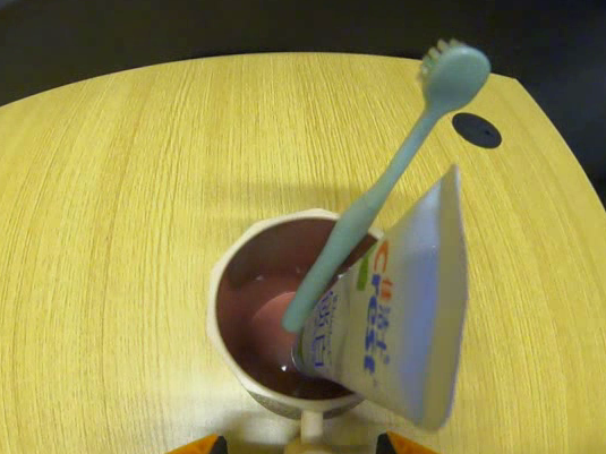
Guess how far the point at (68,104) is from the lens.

The camera sees the point at (68,104) at a depth of 0.353 m.

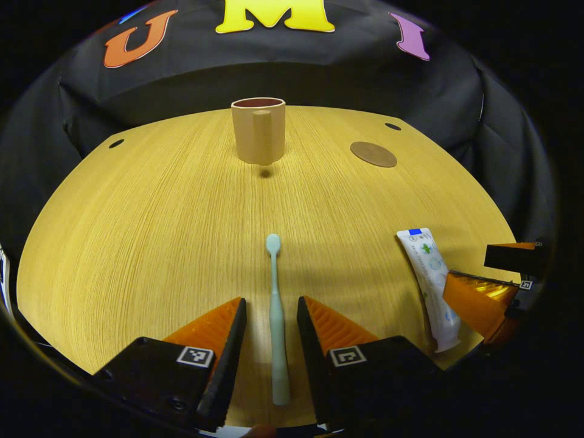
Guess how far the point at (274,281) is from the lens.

The camera sees the point at (274,281) at a depth of 0.150 m.

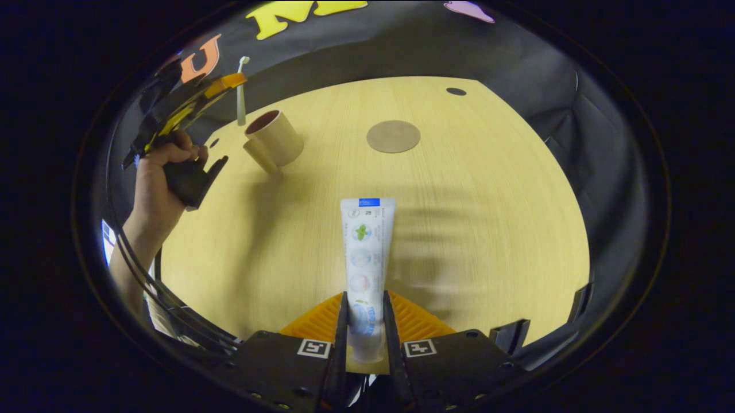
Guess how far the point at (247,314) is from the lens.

The camera sees the point at (247,314) at a depth of 0.195 m.

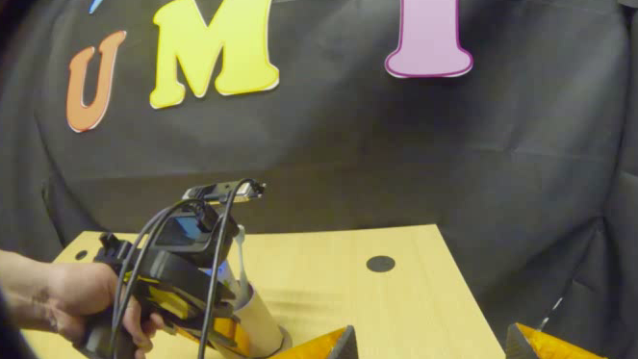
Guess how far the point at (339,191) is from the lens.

The camera sees the point at (339,191) at a depth of 0.684 m.

